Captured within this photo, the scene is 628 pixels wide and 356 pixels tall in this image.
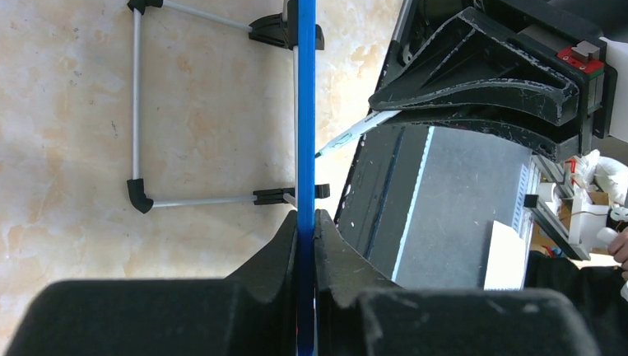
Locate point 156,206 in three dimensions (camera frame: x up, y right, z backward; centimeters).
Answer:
(-2.1, -11.7, -26.1)

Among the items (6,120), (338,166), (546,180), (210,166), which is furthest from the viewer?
(546,180)

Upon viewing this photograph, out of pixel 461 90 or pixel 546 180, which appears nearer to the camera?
pixel 461 90

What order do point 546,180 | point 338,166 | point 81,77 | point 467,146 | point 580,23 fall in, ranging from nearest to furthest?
point 580,23, point 81,77, point 338,166, point 467,146, point 546,180

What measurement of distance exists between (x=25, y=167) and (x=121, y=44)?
0.102 m

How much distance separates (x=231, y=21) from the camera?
0.299 meters

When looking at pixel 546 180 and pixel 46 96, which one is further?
pixel 546 180

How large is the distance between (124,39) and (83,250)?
148mm

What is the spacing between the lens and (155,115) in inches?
10.28

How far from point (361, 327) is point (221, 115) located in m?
0.285

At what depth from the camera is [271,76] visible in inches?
13.02

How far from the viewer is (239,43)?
30.8cm

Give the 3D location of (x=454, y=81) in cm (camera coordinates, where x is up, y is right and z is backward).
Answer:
(5.9, 8.7, -22.0)

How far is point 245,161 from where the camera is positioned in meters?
0.314

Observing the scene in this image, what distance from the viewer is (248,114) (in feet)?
1.033

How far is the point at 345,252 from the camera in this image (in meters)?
0.101

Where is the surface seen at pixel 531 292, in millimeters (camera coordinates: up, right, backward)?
(-11, 21, -35)

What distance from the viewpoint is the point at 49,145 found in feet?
0.716

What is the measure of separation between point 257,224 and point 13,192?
17.6 cm

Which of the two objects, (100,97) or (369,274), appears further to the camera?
(100,97)

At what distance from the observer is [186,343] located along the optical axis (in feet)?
0.100

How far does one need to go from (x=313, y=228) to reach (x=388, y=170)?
1.131 feet

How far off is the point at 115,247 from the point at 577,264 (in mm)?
1180
